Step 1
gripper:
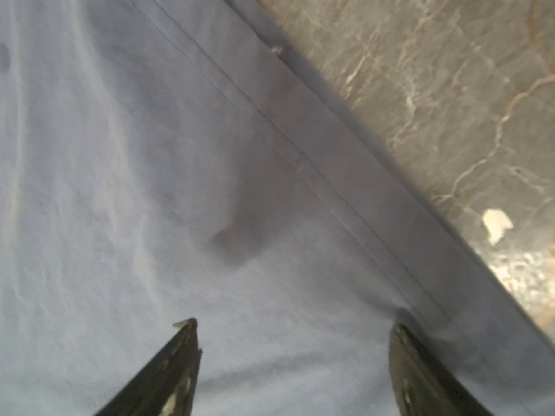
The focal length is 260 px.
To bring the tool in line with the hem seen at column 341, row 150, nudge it right.
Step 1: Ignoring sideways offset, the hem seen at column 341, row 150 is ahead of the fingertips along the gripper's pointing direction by 0.024 m.
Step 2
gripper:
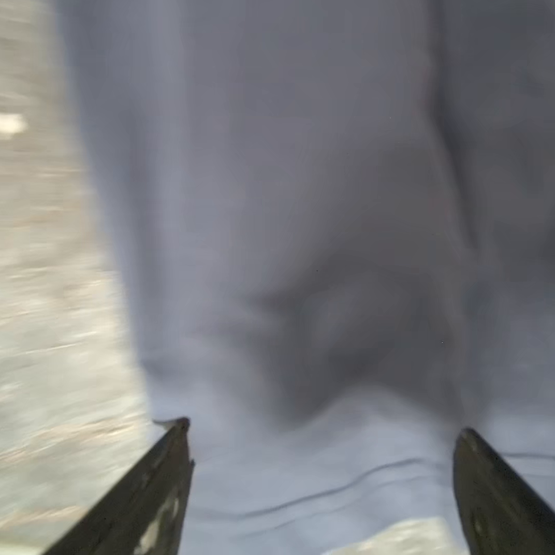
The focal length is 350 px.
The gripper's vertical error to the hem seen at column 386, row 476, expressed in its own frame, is 0.057 m down.
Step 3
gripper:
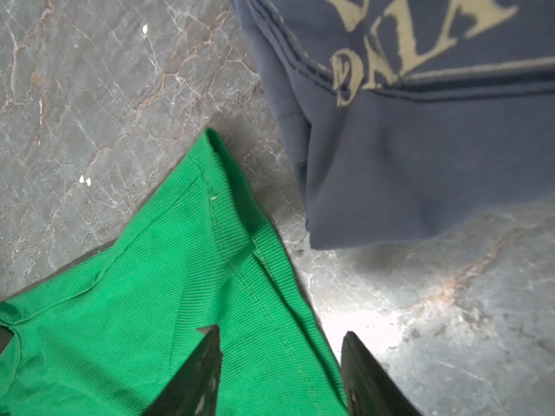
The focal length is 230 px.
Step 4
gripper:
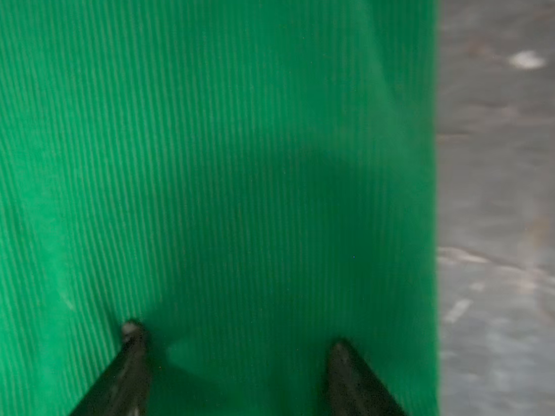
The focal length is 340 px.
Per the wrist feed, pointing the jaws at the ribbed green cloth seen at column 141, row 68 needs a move up.
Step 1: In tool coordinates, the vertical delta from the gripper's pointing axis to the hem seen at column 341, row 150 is 0.059 m up.
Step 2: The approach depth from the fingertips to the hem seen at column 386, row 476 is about 0.026 m.
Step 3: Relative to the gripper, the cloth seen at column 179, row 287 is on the left.
